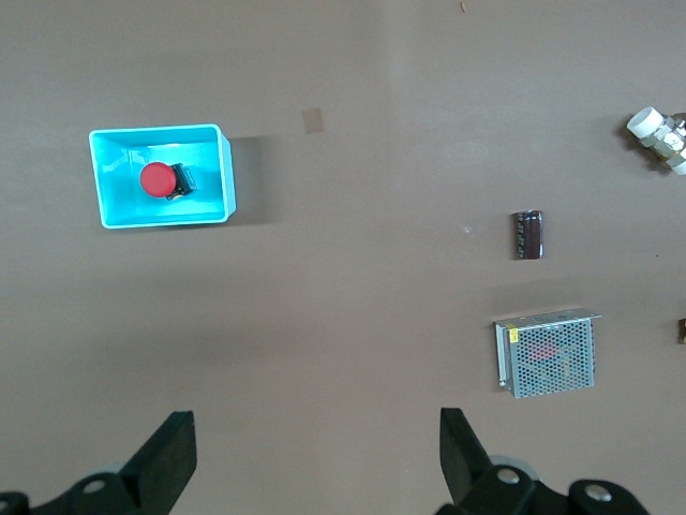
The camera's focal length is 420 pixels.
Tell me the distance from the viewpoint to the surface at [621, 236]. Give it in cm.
Its depth is about 56.0 centimeters.
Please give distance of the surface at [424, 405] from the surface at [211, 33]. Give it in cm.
56.6 centimeters or so.
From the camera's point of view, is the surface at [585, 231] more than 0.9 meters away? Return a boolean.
False
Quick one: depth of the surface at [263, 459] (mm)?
The surface at [263, 459] sits about 602 millimeters away.
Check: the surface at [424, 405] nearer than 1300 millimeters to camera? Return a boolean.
True
